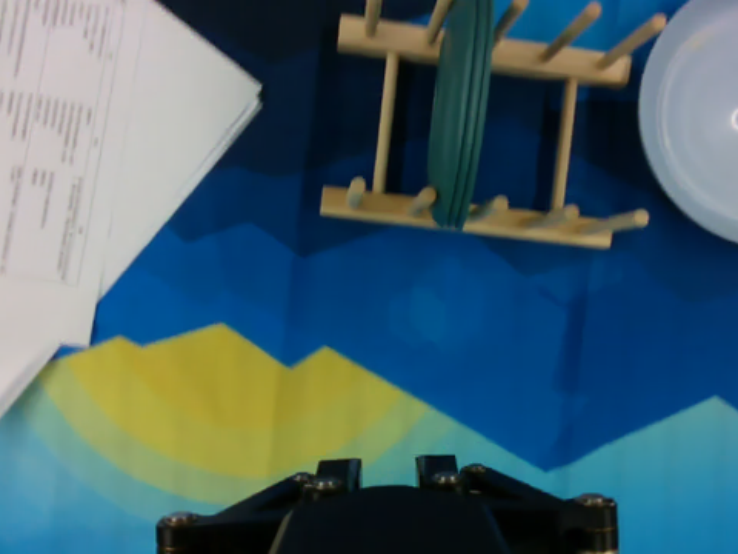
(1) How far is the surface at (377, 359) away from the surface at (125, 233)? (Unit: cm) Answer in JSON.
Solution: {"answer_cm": 19.6}
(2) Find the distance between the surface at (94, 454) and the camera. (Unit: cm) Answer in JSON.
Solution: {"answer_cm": 49.0}
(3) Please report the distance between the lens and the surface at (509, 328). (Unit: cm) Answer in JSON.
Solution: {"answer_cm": 50.5}
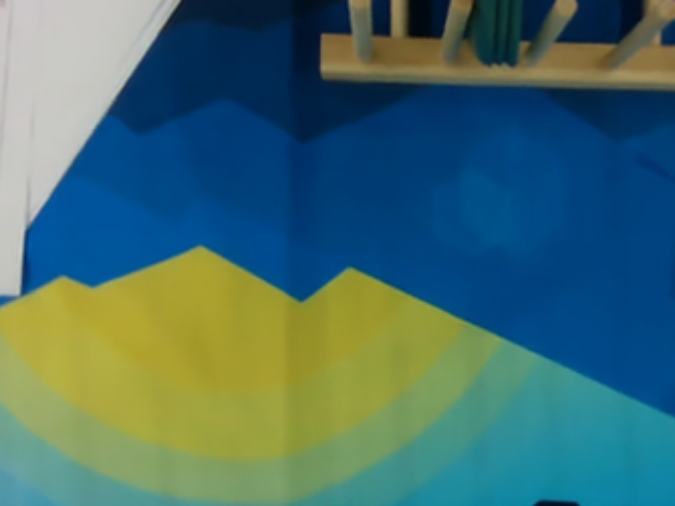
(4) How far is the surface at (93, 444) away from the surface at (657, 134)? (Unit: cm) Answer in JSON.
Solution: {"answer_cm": 32.9}
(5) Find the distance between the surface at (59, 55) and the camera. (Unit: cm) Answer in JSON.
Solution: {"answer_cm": 47.7}
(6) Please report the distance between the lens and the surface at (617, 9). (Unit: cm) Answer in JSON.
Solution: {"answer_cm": 46.6}
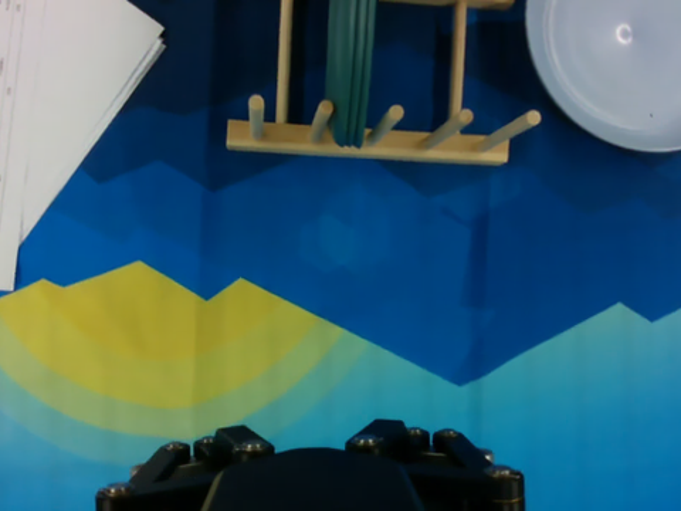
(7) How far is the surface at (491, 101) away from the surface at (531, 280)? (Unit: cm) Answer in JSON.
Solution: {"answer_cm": 14.1}
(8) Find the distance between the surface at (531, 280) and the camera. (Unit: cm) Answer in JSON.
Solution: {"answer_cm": 50.4}
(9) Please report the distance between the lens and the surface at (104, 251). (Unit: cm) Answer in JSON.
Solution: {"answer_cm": 46.3}
